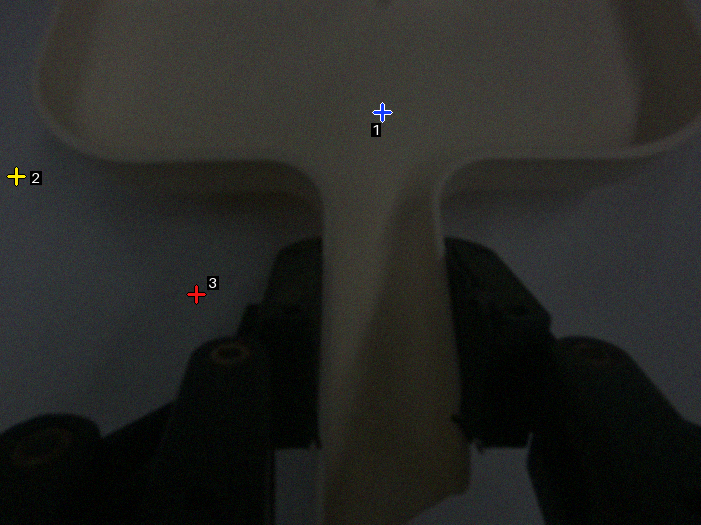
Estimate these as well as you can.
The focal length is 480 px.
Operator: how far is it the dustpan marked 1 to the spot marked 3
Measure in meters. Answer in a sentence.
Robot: That's roughly 0.076 m.
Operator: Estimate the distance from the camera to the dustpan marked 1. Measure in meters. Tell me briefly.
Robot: Estimated at 0.137 m.
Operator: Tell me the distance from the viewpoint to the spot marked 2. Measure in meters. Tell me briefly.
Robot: Roughly 0.144 m from the viewpoint.
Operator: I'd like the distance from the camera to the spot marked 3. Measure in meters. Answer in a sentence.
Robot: The camera is 0.138 m from the spot marked 3.
